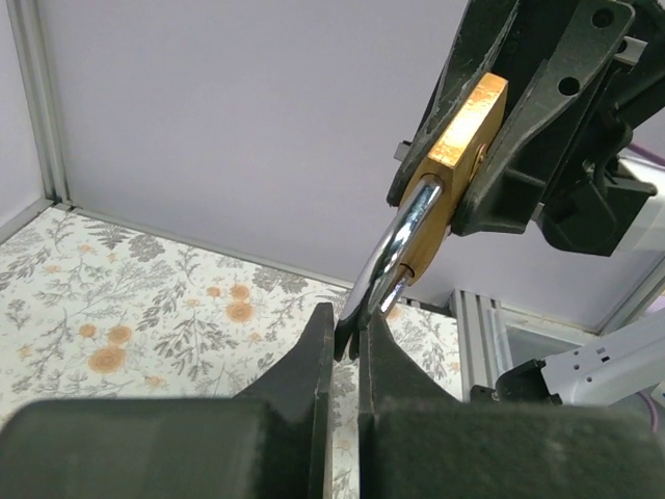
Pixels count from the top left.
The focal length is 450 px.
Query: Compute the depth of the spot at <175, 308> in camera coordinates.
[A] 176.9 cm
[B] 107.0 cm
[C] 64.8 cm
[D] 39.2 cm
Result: [C]
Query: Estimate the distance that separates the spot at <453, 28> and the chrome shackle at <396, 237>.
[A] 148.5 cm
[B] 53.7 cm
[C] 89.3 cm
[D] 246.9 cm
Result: [B]
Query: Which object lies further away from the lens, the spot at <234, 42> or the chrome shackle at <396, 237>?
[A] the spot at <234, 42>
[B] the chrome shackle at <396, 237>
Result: [A]
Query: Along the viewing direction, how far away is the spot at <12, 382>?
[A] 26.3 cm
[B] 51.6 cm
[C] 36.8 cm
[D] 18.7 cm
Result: [B]
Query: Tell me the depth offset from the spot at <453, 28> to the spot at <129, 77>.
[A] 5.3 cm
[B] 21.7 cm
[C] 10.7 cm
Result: [C]
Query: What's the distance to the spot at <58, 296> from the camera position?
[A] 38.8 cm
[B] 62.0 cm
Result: [B]
